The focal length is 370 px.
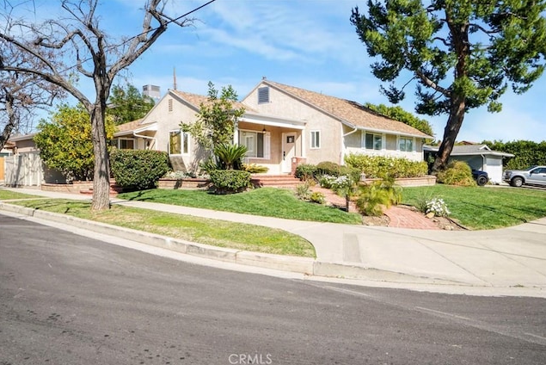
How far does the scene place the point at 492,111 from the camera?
2266 centimetres

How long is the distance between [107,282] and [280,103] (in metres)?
19.8

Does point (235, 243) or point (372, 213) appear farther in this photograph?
point (372, 213)

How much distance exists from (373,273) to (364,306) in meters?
1.45

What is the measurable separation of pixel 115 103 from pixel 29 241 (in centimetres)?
3083

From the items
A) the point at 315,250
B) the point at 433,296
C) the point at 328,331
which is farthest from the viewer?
the point at 315,250

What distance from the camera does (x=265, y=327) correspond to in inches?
156

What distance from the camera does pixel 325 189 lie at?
16.5m

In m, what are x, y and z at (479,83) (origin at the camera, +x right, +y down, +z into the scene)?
(12.94, -6.17, 23.49)

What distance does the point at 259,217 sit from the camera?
10929mm

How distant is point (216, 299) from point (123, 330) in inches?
50.0

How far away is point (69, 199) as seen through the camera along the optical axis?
1535 centimetres

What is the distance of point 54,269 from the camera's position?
6065mm

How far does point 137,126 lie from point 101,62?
12873 millimetres

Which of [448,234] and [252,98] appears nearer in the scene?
[448,234]

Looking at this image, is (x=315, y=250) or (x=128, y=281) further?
(x=315, y=250)

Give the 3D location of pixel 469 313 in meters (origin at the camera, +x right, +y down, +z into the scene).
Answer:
(2.39, 1.60, 4.57)

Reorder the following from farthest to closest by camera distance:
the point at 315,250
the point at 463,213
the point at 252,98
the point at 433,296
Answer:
the point at 252,98 → the point at 463,213 → the point at 315,250 → the point at 433,296

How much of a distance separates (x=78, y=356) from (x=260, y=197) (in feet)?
33.8

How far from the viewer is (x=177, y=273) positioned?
236 inches

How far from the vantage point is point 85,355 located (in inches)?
130

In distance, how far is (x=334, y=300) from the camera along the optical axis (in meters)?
4.93

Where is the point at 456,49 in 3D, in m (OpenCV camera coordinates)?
(11.52, -8.35, 23.57)
